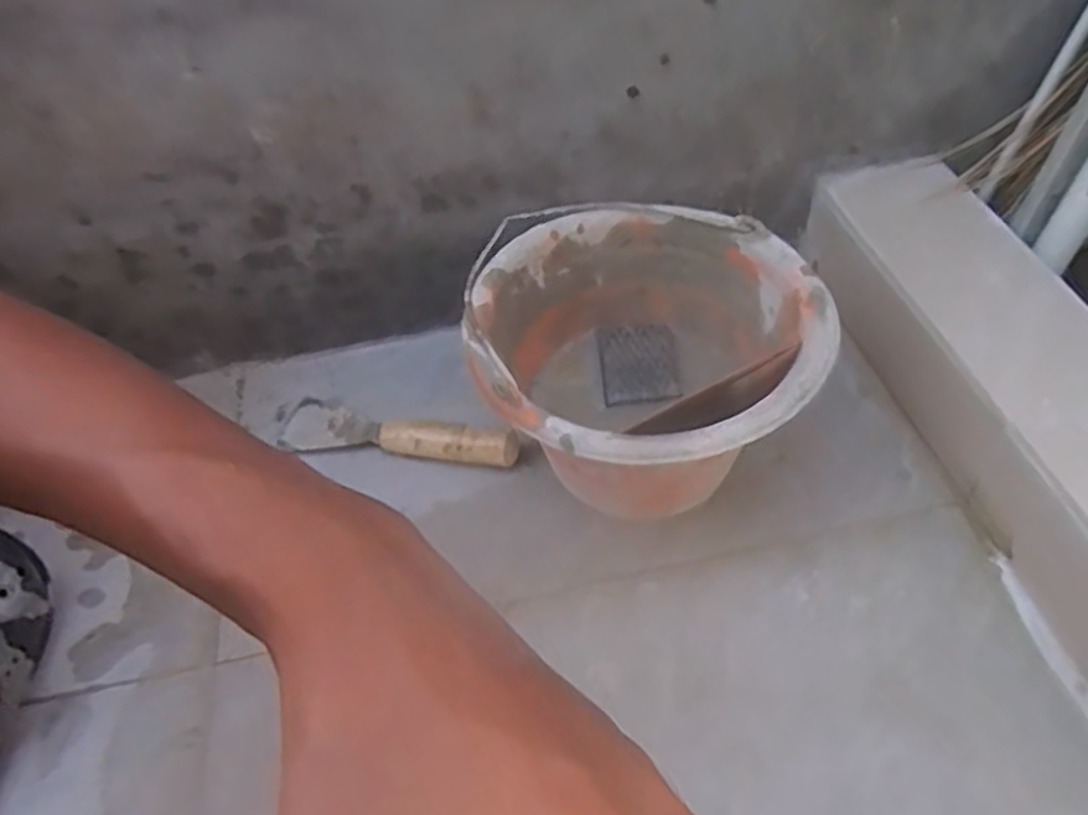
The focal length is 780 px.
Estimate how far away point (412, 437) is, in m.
0.677
